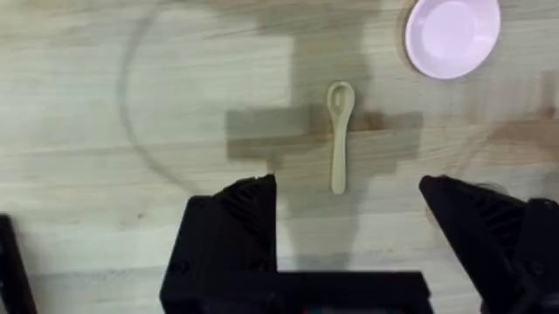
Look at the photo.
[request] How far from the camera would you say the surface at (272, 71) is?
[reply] That's 284 millimetres.
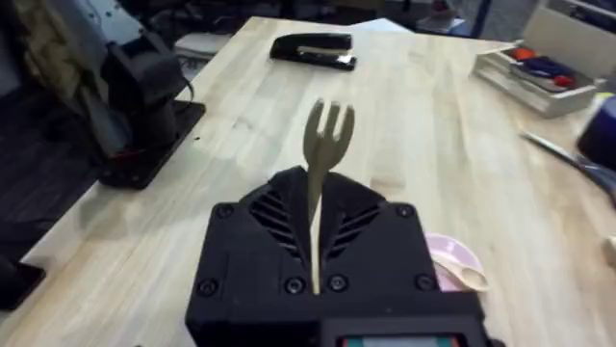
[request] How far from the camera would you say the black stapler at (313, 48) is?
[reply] That's 703 millimetres.
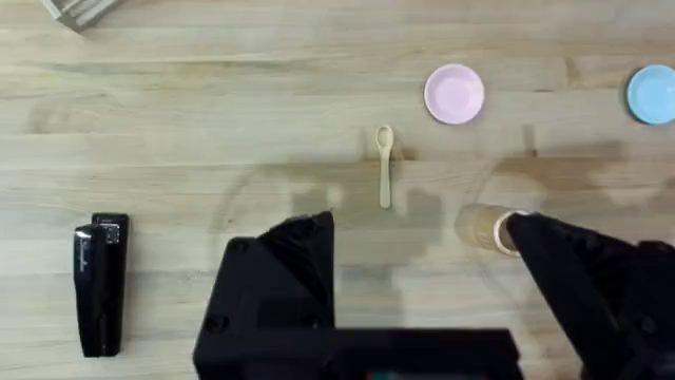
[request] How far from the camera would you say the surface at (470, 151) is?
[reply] That's 515 millimetres.
